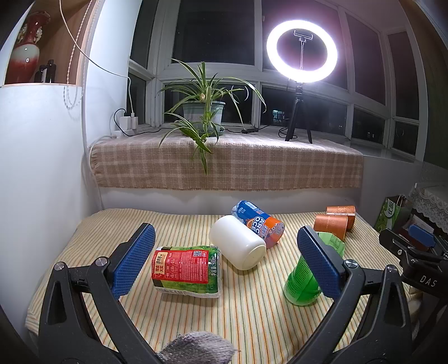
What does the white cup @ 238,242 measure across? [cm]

6.8 centimetres

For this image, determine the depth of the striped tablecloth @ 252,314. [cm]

19.5 centimetres

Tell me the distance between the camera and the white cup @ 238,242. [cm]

27.1 centimetres

